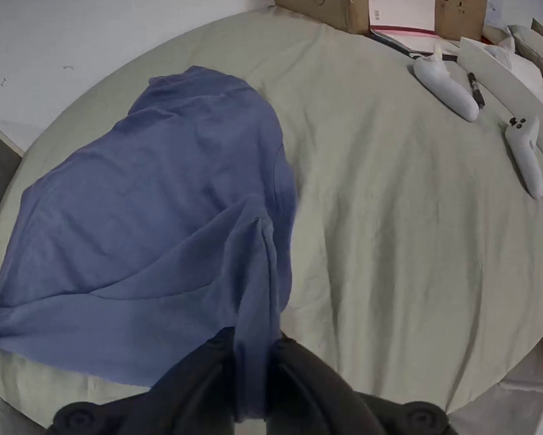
Less than 10 cm between the lens and pixel (x=324, y=109)? -> nope
Less than 8 cm between the lens and pixel (x=111, y=321)? -> nope
Less than 9 cm between the lens and pixel (x=118, y=351)? -> nope
Less than 7 cm between the lens and pixel (x=328, y=330)? -> nope
Less than 11 cm between the lens and pixel (x=208, y=323)? -> nope
Less than 10 cm between the lens and pixel (x=109, y=145)? -> nope
Along the viewing direction, how far away is pixel (x=88, y=132)? Roughly is fine. -> Approximately 40 cm.
